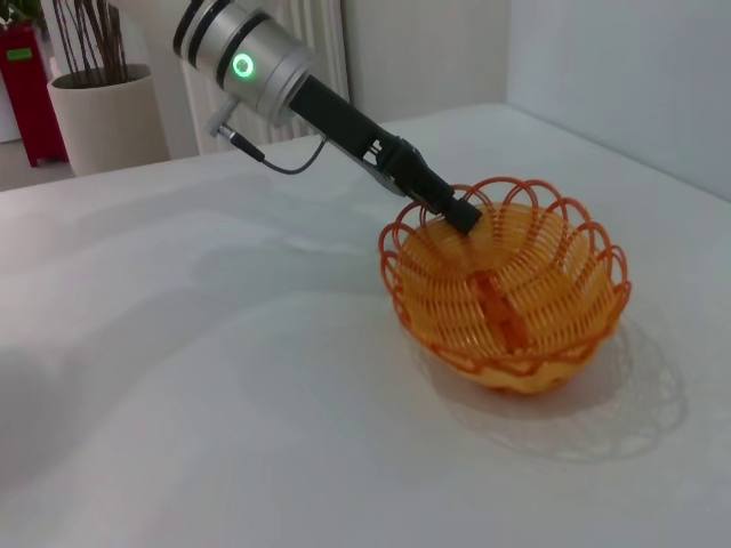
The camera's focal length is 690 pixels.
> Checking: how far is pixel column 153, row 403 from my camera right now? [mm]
382 millimetres
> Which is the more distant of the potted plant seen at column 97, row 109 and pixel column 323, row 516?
the potted plant seen at column 97, row 109
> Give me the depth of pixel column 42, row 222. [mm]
625 millimetres
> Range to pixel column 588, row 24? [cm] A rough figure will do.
67 centimetres
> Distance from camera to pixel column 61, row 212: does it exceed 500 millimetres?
yes
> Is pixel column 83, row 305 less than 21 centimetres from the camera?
no
